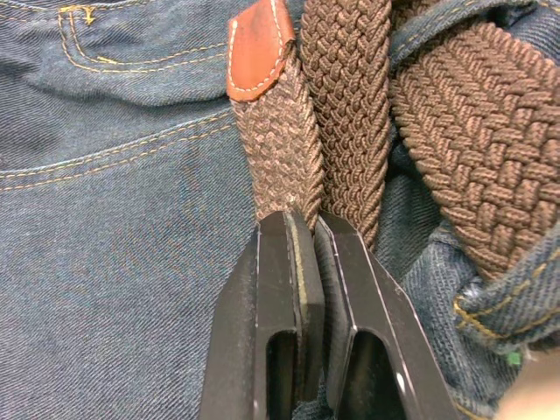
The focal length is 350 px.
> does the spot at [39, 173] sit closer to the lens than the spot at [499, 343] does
no
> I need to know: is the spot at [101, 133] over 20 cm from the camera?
no
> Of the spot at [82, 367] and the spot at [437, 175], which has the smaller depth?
the spot at [437, 175]
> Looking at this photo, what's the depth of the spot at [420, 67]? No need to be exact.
around 9 cm
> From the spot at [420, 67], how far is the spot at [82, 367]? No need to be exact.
around 13 cm
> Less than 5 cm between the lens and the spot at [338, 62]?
no
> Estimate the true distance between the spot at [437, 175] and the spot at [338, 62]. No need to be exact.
around 4 cm
